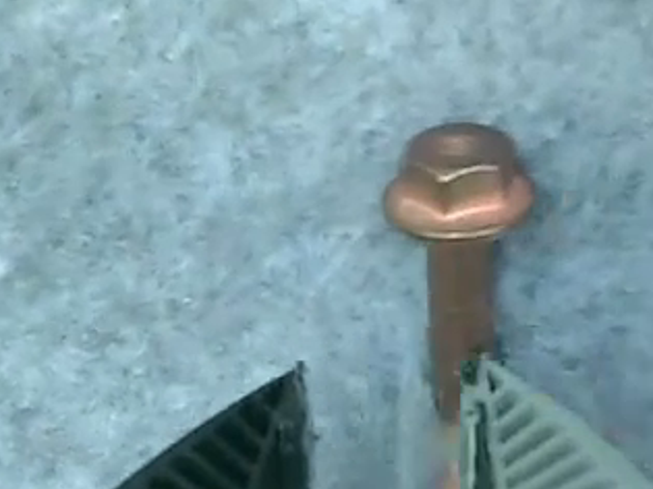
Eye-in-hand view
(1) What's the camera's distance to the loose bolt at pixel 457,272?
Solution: Close to 0.134 meters.
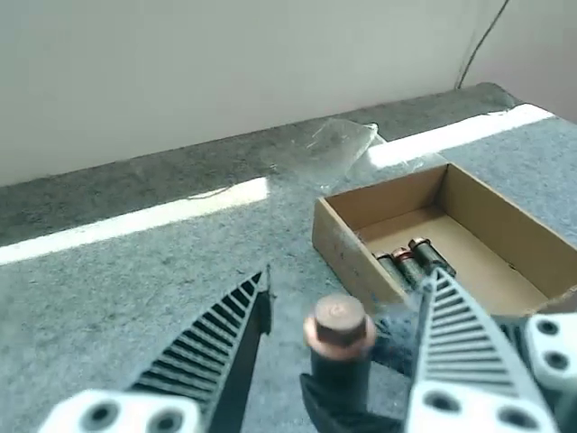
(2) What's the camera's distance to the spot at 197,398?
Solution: Close to 0.082 meters.
